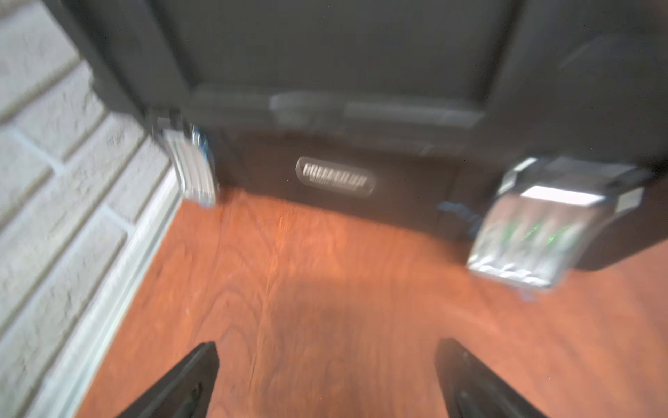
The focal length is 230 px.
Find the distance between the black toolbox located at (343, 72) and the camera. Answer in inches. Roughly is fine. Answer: 4in.
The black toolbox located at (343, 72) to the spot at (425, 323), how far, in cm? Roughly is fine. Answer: 15cm.
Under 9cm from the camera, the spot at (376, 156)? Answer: No.
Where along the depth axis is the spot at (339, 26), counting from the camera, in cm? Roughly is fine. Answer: 10cm.
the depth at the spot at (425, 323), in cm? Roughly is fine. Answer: 16cm.
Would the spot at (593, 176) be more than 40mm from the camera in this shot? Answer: Yes.
